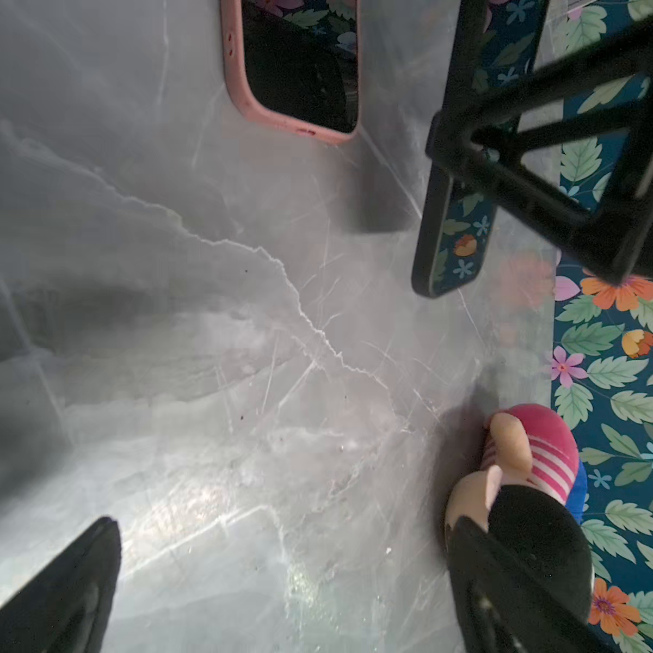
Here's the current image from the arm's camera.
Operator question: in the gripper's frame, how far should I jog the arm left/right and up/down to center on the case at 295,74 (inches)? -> right: 0.2 inches, up: 4.3 inches
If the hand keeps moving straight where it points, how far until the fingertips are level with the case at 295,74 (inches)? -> 4.7 inches
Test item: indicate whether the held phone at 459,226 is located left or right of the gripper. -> right
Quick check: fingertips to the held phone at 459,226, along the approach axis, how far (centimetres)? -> 12.5 centimetres
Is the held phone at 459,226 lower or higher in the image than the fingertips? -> higher
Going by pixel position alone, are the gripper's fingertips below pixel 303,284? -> yes
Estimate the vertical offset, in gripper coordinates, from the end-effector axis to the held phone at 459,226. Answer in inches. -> up: 1.9 inches
